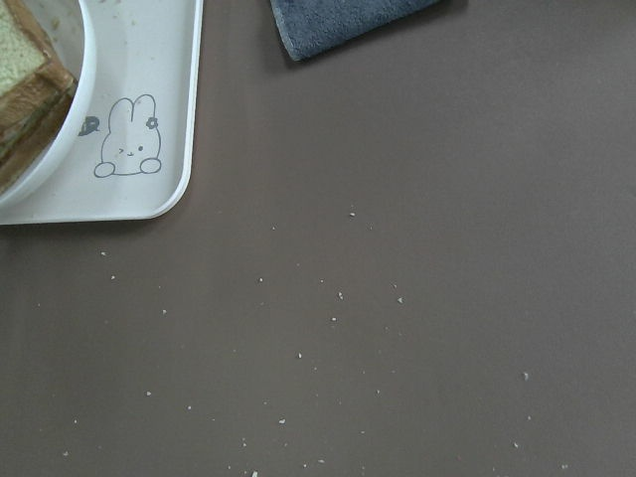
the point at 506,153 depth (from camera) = 10.5 inches
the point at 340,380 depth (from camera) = 10.7 inches
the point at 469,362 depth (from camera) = 10.0 inches
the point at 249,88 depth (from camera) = 12.8 inches
